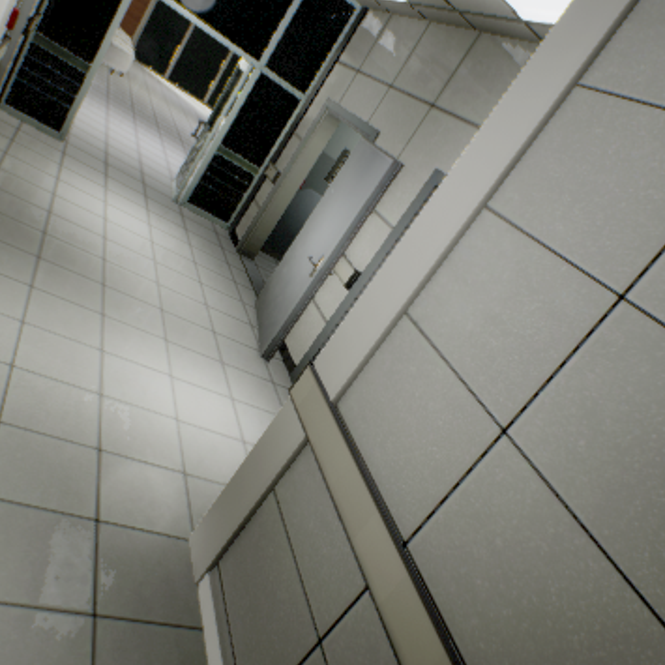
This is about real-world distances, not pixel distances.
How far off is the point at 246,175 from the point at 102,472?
5.85 metres

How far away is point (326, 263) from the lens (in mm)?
5069

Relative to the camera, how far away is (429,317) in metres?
2.21

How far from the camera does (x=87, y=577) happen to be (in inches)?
96.7

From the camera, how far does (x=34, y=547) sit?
243 cm

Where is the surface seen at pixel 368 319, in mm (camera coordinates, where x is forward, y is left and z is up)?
(2464, -146, 51)

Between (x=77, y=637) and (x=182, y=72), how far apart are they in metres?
19.9

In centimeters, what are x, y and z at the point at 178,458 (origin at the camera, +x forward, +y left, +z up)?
(349, 90, -74)

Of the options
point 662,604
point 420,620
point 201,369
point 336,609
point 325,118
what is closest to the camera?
point 662,604

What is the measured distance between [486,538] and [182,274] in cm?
490

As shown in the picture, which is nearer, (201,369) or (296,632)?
(296,632)

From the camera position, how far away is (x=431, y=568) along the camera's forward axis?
1.75 m

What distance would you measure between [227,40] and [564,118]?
623 cm

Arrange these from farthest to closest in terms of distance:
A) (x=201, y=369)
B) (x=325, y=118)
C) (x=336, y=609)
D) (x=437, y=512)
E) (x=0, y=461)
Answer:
(x=325, y=118), (x=201, y=369), (x=0, y=461), (x=336, y=609), (x=437, y=512)

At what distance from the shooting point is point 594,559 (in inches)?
54.6

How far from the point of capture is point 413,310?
2.31m

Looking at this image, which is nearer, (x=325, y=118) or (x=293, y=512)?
(x=293, y=512)

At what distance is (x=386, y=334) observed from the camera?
7.73 ft

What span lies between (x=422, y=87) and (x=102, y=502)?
454 cm

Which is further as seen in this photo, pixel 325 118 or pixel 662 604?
pixel 325 118

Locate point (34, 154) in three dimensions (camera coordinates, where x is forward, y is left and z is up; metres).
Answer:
(6.36, 3.13, 1.86)

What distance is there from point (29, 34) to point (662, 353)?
6.83 m

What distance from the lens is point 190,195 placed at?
8032 millimetres
